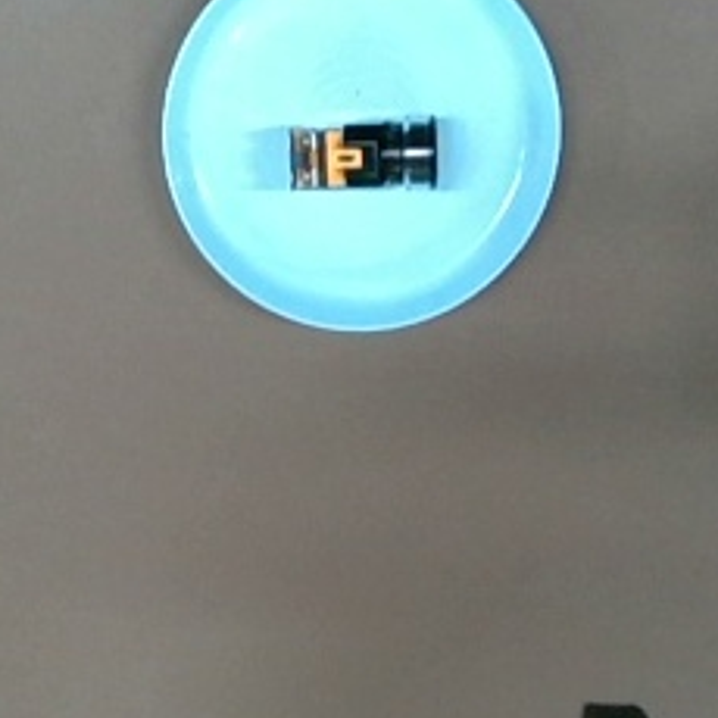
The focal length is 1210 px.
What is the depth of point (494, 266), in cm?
58.0
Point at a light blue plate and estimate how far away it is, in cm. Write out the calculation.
Pixel: (357, 26)
Endpoints: (163, 131), (560, 131)
Span in pixels = 560 − 163 = 397 px
True span ≈ 18.6 cm
Depth = focal length × true span / span in pixels = 1210 × 18.6 / 397 = 56.7 cm
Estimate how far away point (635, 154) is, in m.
0.585
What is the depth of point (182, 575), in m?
0.631
